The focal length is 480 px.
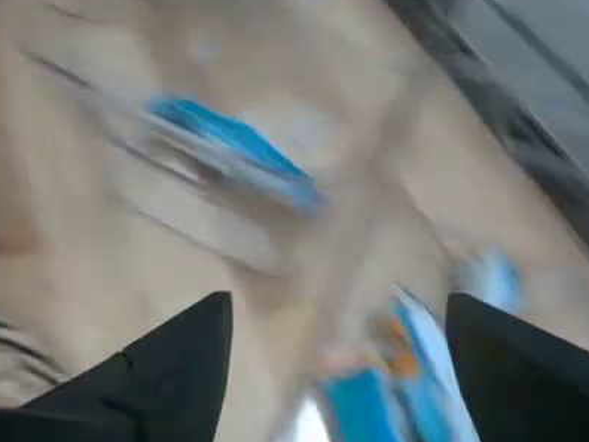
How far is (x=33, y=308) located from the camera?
0.249 metres

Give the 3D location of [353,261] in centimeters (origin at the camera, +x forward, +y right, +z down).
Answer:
(28.8, 3.5, 2.4)

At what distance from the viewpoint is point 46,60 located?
13.87 inches

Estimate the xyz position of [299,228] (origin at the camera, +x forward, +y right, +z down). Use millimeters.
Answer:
(294, 3, 5)

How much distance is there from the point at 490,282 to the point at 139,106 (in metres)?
0.252

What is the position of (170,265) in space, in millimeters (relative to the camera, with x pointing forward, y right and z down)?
(272, -70, 25)

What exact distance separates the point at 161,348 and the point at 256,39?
1.165 ft

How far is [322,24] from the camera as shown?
411mm

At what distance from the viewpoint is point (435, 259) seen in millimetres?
295

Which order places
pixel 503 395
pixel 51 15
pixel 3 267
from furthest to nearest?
pixel 51 15, pixel 3 267, pixel 503 395

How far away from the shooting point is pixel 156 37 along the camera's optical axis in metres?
0.377

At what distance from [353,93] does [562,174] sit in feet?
0.525

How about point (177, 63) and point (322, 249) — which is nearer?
point (322, 249)

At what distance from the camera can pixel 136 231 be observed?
0.925ft

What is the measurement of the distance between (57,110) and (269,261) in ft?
0.593

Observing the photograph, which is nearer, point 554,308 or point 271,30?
point 554,308

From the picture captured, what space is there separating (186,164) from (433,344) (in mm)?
182

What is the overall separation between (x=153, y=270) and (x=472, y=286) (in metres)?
0.178

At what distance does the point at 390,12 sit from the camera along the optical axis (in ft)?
1.418

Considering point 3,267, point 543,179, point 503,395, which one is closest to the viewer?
point 503,395

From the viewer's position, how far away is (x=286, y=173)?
289 millimetres

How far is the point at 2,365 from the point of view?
0.749 ft

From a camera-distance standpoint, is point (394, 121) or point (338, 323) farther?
point (394, 121)
